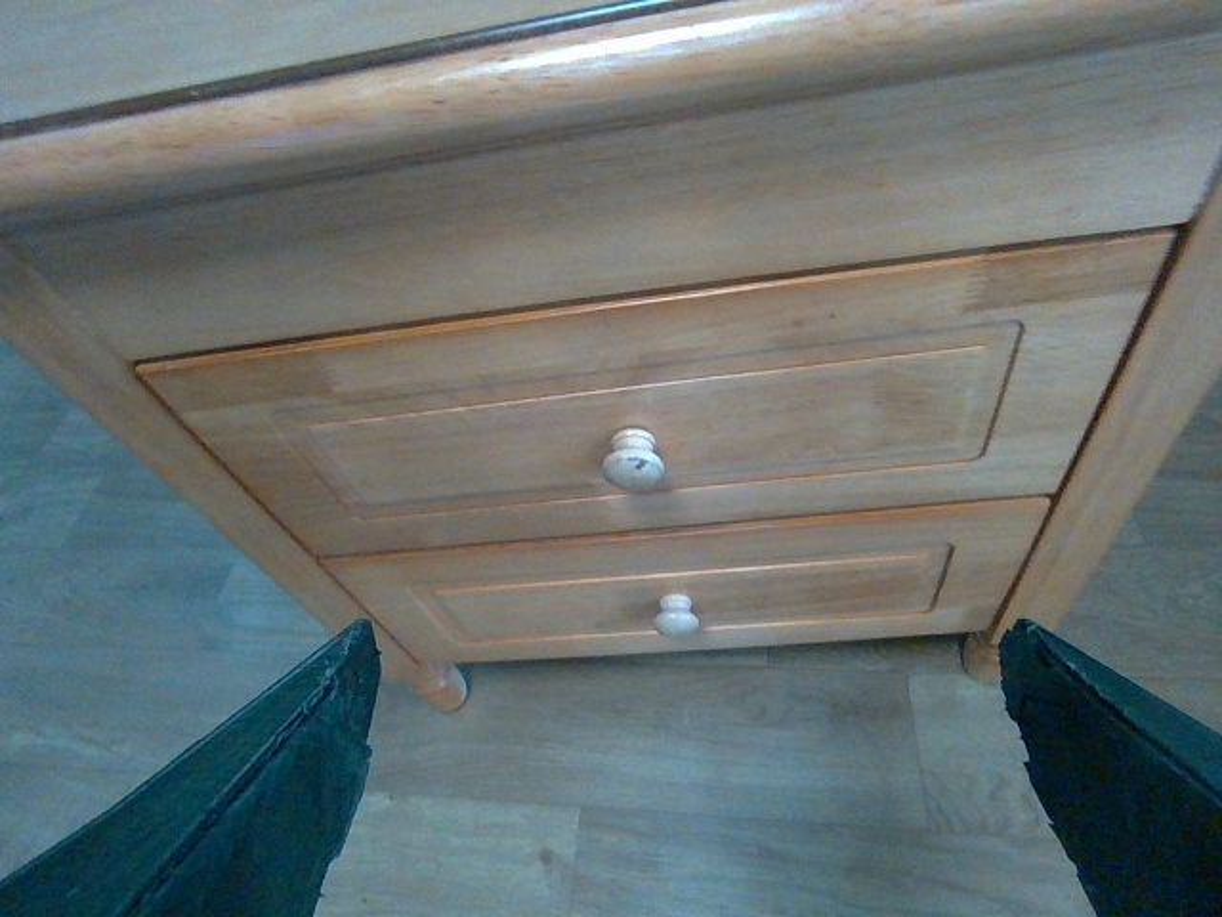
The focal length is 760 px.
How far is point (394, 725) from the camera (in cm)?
61.1
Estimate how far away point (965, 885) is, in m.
0.48
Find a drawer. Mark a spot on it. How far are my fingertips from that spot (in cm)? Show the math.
Where the fingertips would meet: pixel (672, 638), depth ≈ 10.0 cm
Drawer: pixel (898, 572), depth ≈ 40.2 cm
Ahead = object depth − fingertip depth = 40.2 − 10.0 = 30.2 cm
Right of the fingertips ≈ 14.4 cm
Down from the fingertips ≈ 3.3 cm
Straight-line distance = √(ahead² + right² + down²) = √(30.2² + 14.4² + 3.3²) = 33.6 cm
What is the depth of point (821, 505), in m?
0.35
